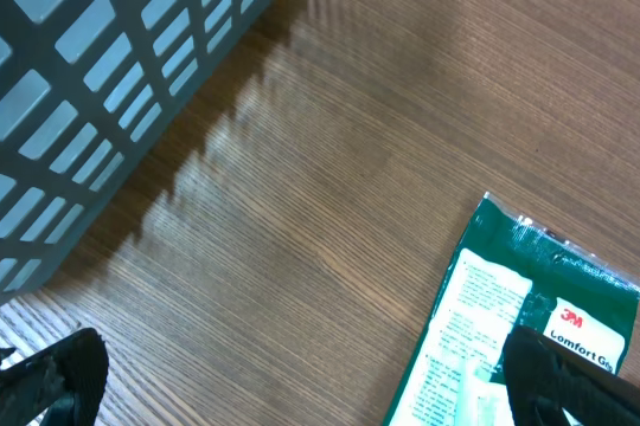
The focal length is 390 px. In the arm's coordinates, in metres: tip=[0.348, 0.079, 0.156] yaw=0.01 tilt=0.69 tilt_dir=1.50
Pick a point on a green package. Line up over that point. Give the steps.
Green package: pixel (524, 278)
Where the gripper would land: (288, 319)
Gap right in the image ≈ 0.162 m
Gap up in the image ≈ 0.029 m
Image right, in the arm's axes = (cos(yaw), sin(yaw)) = (cos(0.01), sin(0.01)) = (1.000, 0.010)
Image up, in the arm's axes = (-sin(yaw), cos(yaw)) = (-0.010, 1.000)
Move = gap right × image right + gap up × image up = 0.162 × (1.000, 0.010) + 0.029 × (-0.010, 1.000) = (0.162, 0.031) m
New position = tip + move = (0.348, 0.079) + (0.162, 0.031) = (0.510, 0.110) m
Distance to move = √(0.162² + 0.031²) = 0.165 m
Lined up to begin with (within 0.02 m)? 0.165 ≥ 0.02, so no
